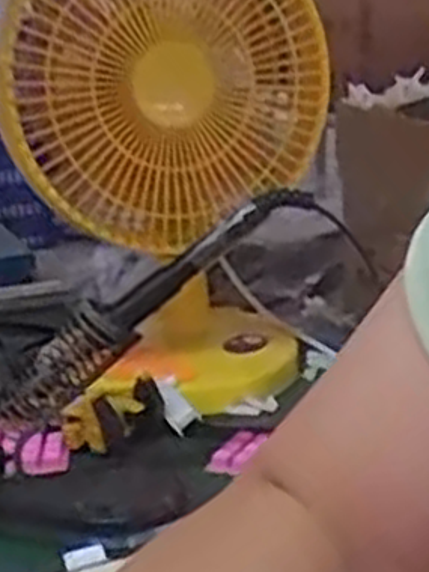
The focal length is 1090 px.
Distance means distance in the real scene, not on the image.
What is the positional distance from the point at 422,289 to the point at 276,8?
0.462 meters

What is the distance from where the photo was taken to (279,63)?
2.431 ft

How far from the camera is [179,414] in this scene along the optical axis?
727mm

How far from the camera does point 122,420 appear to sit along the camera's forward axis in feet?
2.315

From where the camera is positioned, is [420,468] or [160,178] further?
[160,178]

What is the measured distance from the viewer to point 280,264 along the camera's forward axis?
99.2 cm

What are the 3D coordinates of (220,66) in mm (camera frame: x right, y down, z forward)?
(5, -141, 721)

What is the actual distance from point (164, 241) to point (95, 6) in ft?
0.501

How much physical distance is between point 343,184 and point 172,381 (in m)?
0.279

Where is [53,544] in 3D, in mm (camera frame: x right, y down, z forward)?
(-85, 136, 576)

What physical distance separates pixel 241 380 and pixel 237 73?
21.0 cm

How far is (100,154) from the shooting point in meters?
0.717

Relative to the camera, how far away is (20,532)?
23.19 inches

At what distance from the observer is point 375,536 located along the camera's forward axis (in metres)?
0.302

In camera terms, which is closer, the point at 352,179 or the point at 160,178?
the point at 160,178

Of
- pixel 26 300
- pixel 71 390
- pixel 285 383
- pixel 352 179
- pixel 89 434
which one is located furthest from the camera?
pixel 26 300

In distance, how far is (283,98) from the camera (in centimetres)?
74.9

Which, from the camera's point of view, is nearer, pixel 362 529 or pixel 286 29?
pixel 362 529

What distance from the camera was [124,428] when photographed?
2.326ft

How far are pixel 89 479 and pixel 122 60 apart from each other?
10.75 inches

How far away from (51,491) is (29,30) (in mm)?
287

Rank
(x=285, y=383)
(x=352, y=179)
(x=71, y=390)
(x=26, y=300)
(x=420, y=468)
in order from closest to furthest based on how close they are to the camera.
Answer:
(x=420, y=468), (x=71, y=390), (x=285, y=383), (x=352, y=179), (x=26, y=300)

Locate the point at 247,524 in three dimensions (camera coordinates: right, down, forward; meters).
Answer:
(0.010, 0.072, 0.326)
